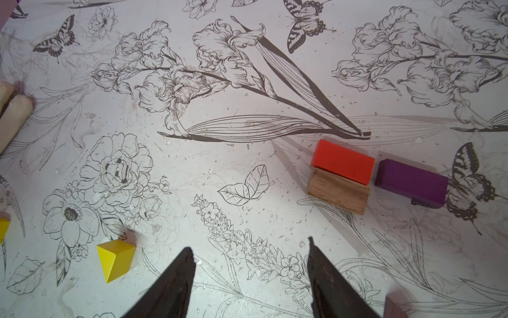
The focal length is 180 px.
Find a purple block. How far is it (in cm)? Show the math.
Location: (413, 182)
Edges: (407, 197), (416, 168)
Span in the image = sqrt((416 - 407)^2 + (197 - 168)^2) = 30 px
Real span ≈ 3.0 cm
Distance = focal length * real span / span in the image = 180 * 3.0 / 30 = 18.0 cm
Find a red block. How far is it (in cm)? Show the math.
Location: (334, 158)
Edges: (315, 152), (371, 172)
Span in the image = sqrt((371 - 315)^2 + (172 - 152)^2) = 59 px
Real span ≈ 6.2 cm
Distance = focal length * real span / span in the image = 180 * 6.2 / 59 = 18.9 cm
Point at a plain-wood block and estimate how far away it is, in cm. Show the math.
Location: (337, 190)
Edges: (333, 204), (343, 177)
Span in the image = sqrt((343 - 333)^2 + (204 - 177)^2) = 29 px
Real span ≈ 3.0 cm
Distance = focal length * real span / span in the image = 180 * 3.0 / 29 = 18.6 cm
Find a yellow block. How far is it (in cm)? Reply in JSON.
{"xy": [117, 251], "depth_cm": 20.5}
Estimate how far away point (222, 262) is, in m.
0.21
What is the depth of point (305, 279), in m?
0.20
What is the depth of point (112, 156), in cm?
25.4
